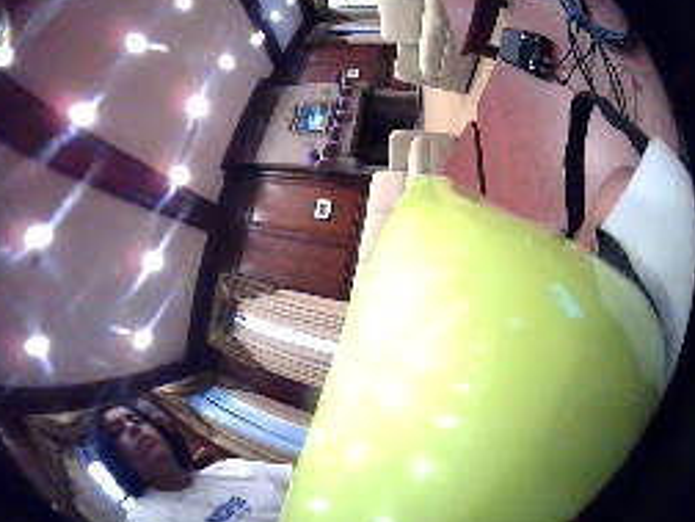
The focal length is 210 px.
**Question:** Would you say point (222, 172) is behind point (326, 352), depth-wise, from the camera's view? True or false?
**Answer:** True

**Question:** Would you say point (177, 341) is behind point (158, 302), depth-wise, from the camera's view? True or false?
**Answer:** True

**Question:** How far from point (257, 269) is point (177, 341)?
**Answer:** Roughly 8 feet

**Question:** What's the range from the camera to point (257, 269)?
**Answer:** Roughly 14 feet

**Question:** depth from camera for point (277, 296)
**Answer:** Roughly 13 feet

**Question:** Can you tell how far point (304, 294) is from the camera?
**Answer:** Roughly 13 feet

